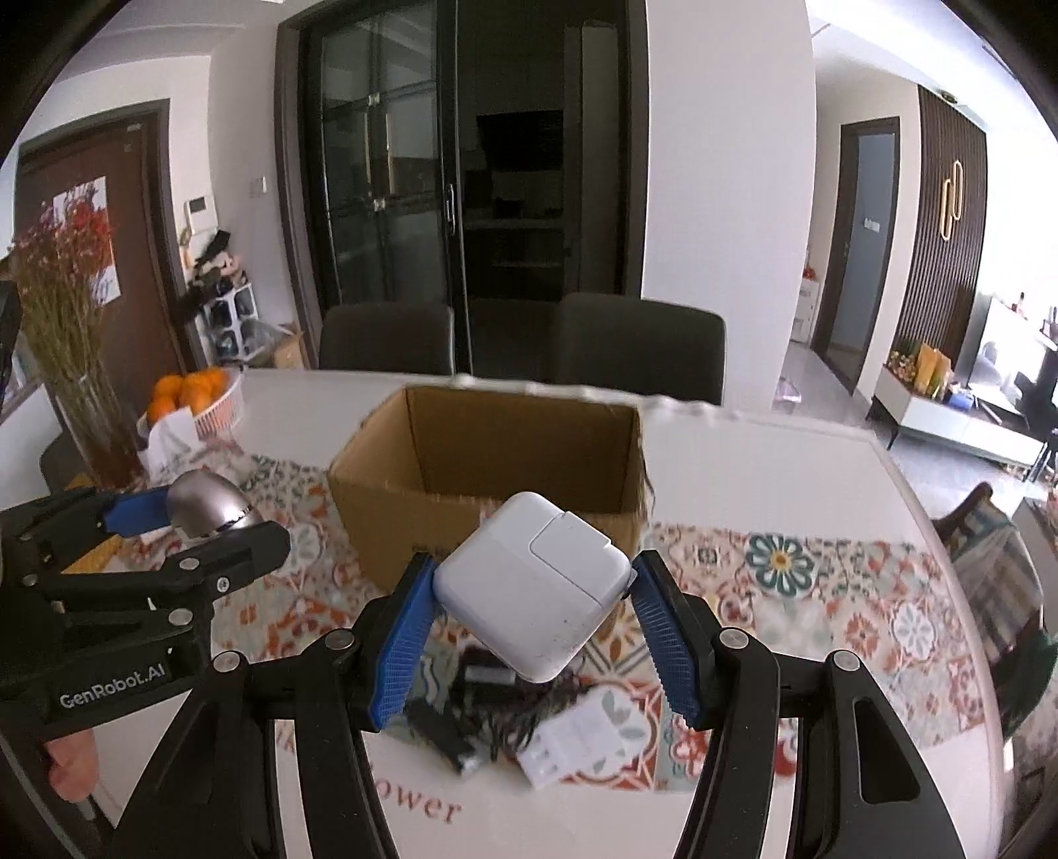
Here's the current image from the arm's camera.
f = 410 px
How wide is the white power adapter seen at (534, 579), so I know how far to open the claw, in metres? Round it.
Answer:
roughly 0.04 m
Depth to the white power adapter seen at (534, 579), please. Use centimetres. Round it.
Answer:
10 cm.
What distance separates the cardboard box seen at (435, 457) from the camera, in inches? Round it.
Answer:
Looks like 17 in.
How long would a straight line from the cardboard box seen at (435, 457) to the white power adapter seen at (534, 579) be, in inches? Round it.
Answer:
I get 14 in.
